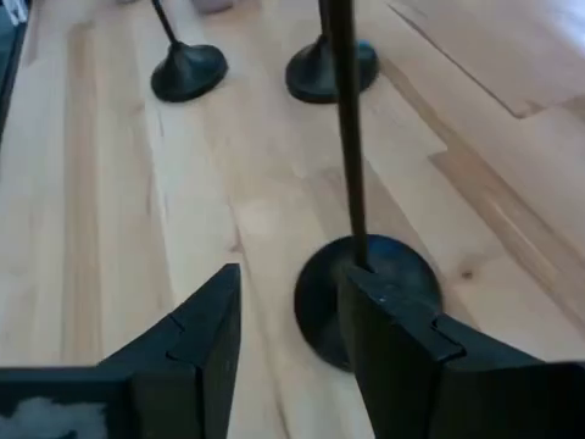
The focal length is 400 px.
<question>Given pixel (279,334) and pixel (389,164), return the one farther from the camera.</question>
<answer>My answer is pixel (389,164).</answer>
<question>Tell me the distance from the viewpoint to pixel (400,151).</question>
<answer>That's 24.7 cm.</answer>
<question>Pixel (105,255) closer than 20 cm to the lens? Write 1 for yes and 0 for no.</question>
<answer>0</answer>
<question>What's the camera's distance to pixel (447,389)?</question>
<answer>Depth: 6.1 cm.</answer>
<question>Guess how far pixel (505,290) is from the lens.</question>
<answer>It's about 18.8 cm away.</answer>
